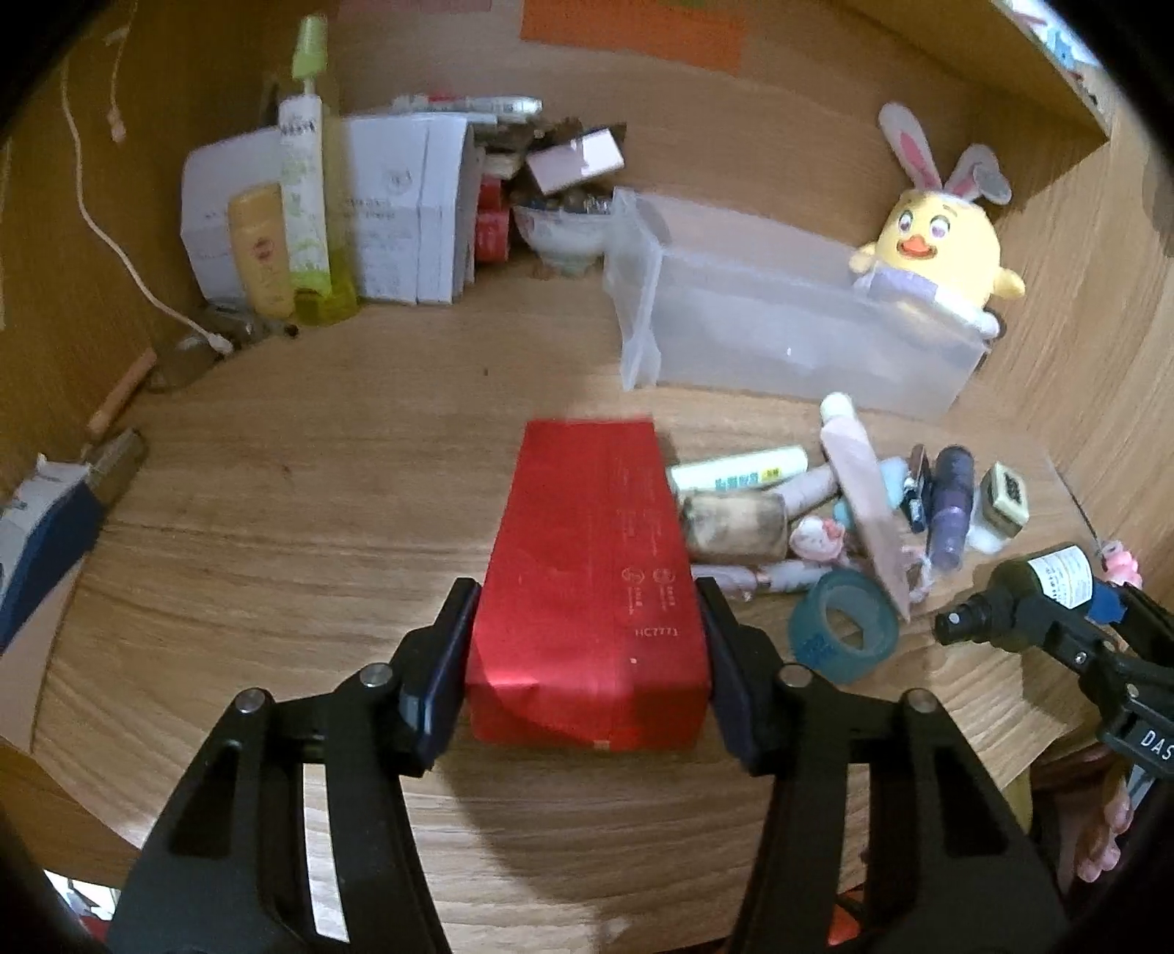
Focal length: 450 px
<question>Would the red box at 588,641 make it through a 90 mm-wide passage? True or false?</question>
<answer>True</answer>
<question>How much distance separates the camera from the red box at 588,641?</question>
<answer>93 mm</answer>
